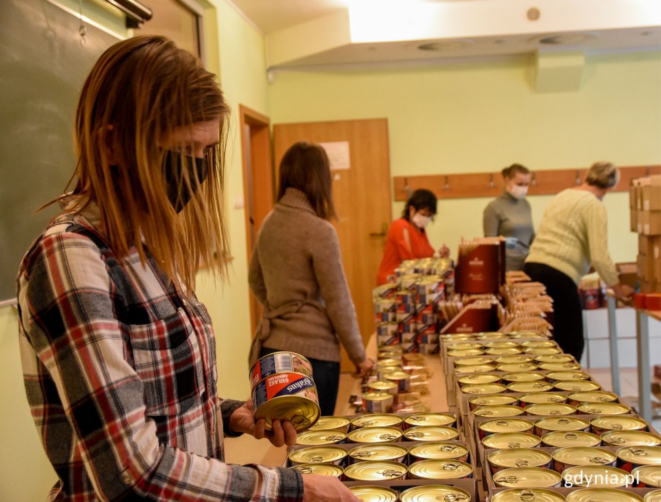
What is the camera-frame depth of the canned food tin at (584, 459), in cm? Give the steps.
Edges: (552, 462), (616, 455)
Actual size across the line of sight ≈ 10.9 cm
Size in pixels = √((616 − 552)² + (462 − 455)²) = 64 px
Focal length ≈ 640 px
Distance from the camera = focal length × actual size ÷ size in pixels = 640 × 10.9 ÷ 64 = 109.0 cm
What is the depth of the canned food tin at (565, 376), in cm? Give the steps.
Edges: (546, 377), (589, 375)
Actual size across the line of sight ≈ 10.5 cm
Size in pixels = √((589 − 546)² + (377 − 375)²) = 43 px
Distance from the camera = focal length × actual size ÷ size in pixels = 640 × 10.5 ÷ 43 = 156.3 cm
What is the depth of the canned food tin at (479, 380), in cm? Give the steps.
Edges: (457, 381), (500, 376)
Actual size across the line of sight ≈ 10.6 cm
Size in pixels = √((500 − 457)² + (381 − 376)²) = 43 px
Distance from the camera = focal length × actual size ÷ size in pixels = 640 × 10.6 ÷ 43 = 157.8 cm
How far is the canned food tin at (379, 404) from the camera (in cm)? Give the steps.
Edges: (362, 402), (394, 402)
Actual size across the line of sight ≈ 9.6 cm
Size in pixels = 394 − 362 = 32 px
Distance from the camera = focal length × actual size ÷ size in pixels = 640 × 9.6 ÷ 32 = 192.0 cm
